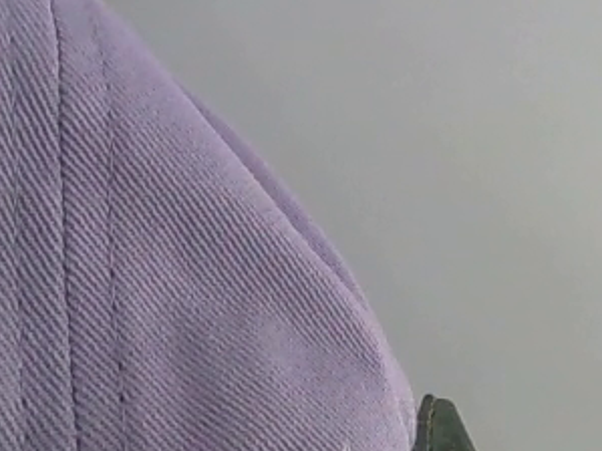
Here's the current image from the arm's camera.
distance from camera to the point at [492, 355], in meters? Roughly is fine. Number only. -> 0.74
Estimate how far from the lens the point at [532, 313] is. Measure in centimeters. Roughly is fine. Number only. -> 73
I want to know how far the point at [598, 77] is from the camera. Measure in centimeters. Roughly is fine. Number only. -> 71
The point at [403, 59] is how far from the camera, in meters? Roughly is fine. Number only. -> 0.73
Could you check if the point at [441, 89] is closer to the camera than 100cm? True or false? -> True
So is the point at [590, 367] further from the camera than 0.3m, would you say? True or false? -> True
